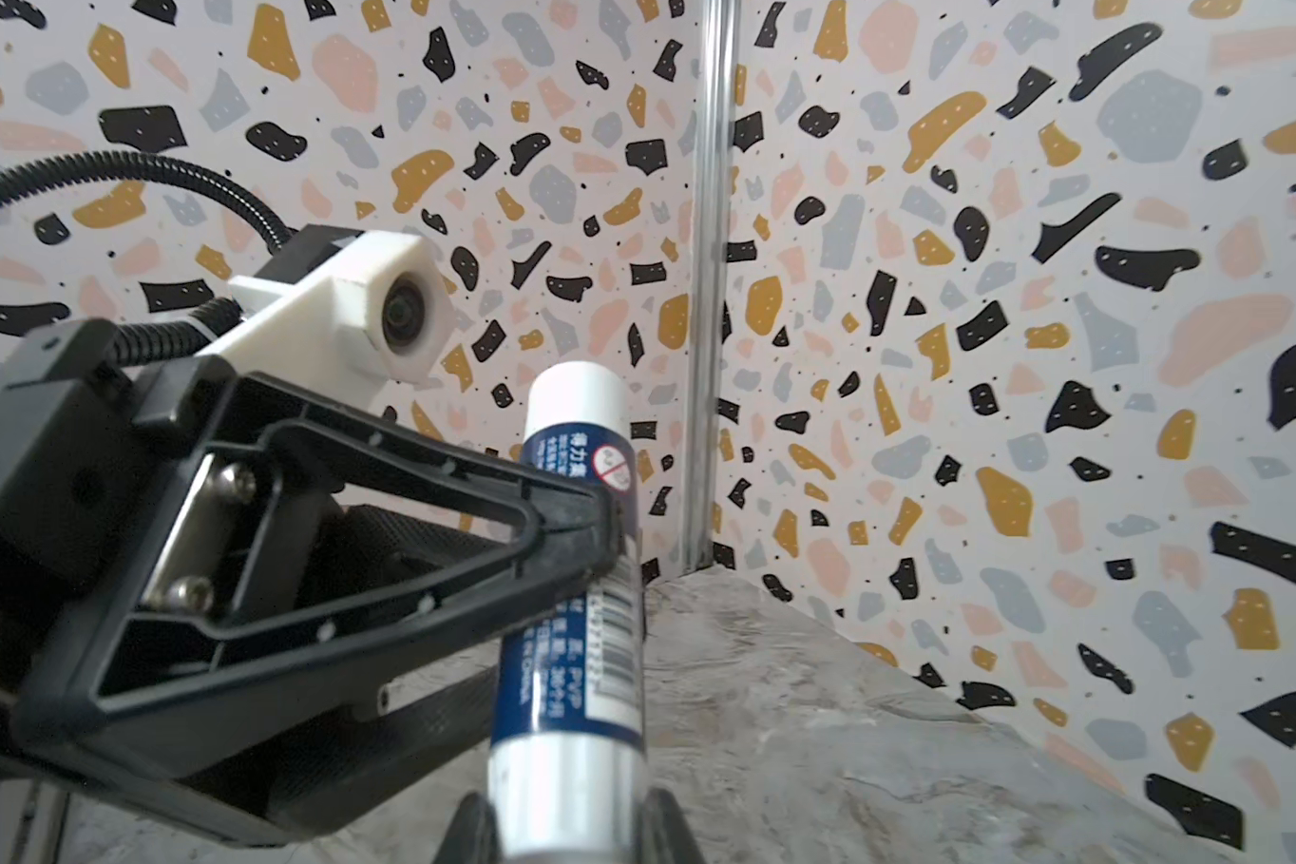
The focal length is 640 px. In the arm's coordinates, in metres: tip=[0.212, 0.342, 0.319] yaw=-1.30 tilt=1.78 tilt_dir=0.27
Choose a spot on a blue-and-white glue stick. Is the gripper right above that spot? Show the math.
Blue-and-white glue stick: at (574, 613)
Spot straight below the gripper: (559, 825)
Gap right in the picture ≈ 0.002 m
Gap up in the picture ≈ 0.016 m
Picture right, in the arm's axes = (cos(yaw), sin(yaw)) = (cos(-1.30), sin(-1.30)) = (0.267, -0.964)
Picture up, in the arm's axes = (-sin(yaw), cos(yaw)) = (0.964, 0.267)
Move = gap right * picture right + gap up * picture up = 0.002 * (0.267, -0.964) + 0.016 * (0.964, 0.267) = (0.016, 0.002) m
Target = tip + move = (0.212, 0.342) + (0.016, 0.002) = (0.228, 0.344) m
Distance to move = sqrt(0.016^2 + 0.002^2) = 0.016 m
Lined up (within 0.02 m)? 0.016 < 0.02, so yes
